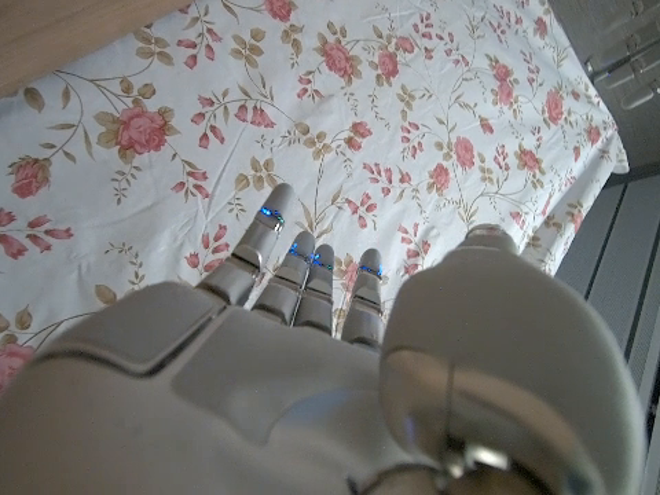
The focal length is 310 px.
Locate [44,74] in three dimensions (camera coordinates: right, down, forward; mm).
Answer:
(-317, -177, 346)

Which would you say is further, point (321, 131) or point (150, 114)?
point (321, 131)

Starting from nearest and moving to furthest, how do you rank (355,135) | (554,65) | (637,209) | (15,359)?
1. (15,359)
2. (355,135)
3. (554,65)
4. (637,209)

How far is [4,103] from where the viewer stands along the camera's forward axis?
1.115 ft

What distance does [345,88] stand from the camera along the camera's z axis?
54.2 cm

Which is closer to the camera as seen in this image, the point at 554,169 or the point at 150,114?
the point at 150,114

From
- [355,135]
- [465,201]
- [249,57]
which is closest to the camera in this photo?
[249,57]

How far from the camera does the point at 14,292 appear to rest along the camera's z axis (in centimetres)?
32.9

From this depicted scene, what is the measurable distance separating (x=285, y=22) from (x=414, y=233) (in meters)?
0.392

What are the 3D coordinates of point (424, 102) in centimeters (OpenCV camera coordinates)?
(18.8, -26.7, 62.0)

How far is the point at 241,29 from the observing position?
468 millimetres

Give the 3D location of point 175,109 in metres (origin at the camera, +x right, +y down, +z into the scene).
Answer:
(-0.208, -0.171, 0.417)

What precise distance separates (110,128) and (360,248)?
0.379 m

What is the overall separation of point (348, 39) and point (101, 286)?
1.733 ft

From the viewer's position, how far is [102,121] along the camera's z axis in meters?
0.379

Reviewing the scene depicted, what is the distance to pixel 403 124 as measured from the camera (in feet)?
1.938

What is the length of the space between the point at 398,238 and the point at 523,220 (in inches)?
13.69

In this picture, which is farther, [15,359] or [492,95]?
[492,95]

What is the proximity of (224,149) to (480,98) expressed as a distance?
577 millimetres

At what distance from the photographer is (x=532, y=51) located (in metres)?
0.808

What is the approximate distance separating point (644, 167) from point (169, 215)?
2509mm

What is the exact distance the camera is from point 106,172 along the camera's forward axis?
0.376 meters

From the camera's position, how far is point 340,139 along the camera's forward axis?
1.728 ft
